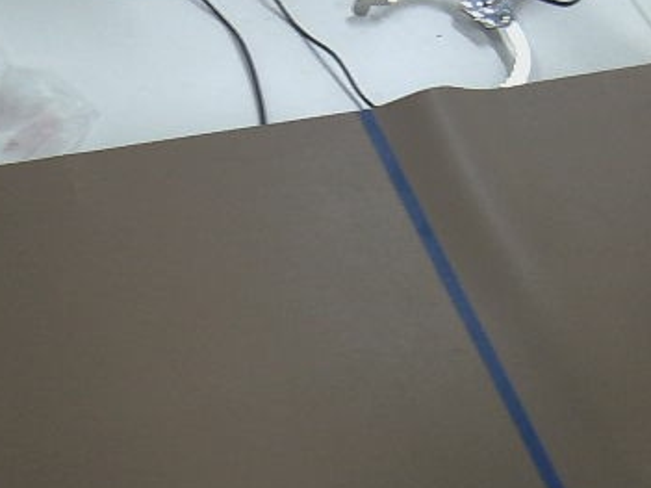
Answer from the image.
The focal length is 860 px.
Which is the more faraway one, point <509, 414> or point <473, 78>?
=> point <473, 78>
For the log: distance between point <453, 282> and point <536, 392> (centimeters)? No need to be exact.
=> 8
Distance of point <258, 210> from the lens (centimeters)? No need to be exact.
=> 50
I'd like the distance from the camera to point <473, 323>. Answer in centimeters. No need to be exact.
=> 49
